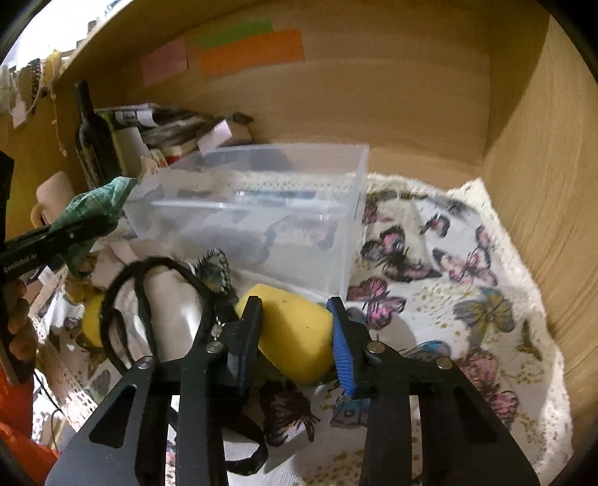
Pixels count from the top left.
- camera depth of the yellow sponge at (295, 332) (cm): 11
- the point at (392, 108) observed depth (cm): 29
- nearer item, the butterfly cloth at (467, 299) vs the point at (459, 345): point at (459, 345)
